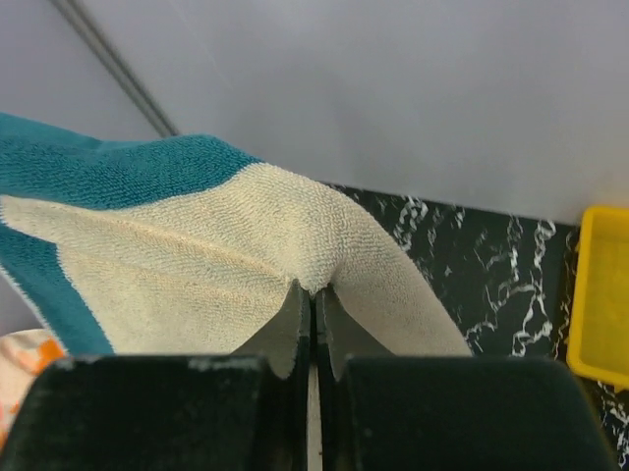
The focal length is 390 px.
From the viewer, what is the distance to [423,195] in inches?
27.83

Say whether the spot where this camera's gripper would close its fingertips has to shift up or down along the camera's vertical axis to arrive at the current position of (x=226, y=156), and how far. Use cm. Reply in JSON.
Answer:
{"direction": "up", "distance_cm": 5.3}

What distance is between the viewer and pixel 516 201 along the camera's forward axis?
2.034 ft

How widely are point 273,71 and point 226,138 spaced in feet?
0.85

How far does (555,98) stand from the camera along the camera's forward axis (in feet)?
1.45

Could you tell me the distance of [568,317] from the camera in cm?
54.3

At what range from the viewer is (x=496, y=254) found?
618 mm

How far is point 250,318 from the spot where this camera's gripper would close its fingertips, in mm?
36

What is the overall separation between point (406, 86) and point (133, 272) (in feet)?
1.47

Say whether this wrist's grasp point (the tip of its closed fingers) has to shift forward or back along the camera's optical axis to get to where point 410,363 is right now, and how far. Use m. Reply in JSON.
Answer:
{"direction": "back", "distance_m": 0.115}

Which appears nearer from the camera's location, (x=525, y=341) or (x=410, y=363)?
(x=410, y=363)

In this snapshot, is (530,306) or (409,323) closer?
(409,323)

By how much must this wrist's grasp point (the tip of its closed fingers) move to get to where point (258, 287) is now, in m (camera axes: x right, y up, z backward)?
(-0.023, -0.001, -0.010)

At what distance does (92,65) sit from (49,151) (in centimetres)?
65.0

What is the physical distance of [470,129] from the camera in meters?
0.53

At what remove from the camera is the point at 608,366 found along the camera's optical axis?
49.8 cm

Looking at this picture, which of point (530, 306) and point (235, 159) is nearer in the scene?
point (235, 159)

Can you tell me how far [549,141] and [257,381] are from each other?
57.0 centimetres

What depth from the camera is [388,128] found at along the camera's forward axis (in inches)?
23.20

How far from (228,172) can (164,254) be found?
0.152 ft

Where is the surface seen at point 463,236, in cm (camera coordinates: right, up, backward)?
(24.5, 0.5, -64.9)

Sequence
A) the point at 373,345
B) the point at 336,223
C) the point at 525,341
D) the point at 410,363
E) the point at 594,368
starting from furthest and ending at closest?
the point at 525,341 → the point at 594,368 → the point at 336,223 → the point at 373,345 → the point at 410,363

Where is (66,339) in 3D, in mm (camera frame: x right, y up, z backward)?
(-131, -52, -199)

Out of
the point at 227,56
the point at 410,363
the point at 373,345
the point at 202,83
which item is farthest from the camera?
the point at 202,83

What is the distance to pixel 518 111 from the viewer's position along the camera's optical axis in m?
0.48

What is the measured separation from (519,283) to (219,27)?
58.1cm

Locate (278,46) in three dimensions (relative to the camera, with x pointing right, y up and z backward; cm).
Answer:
(-5.5, 26.9, -53.1)
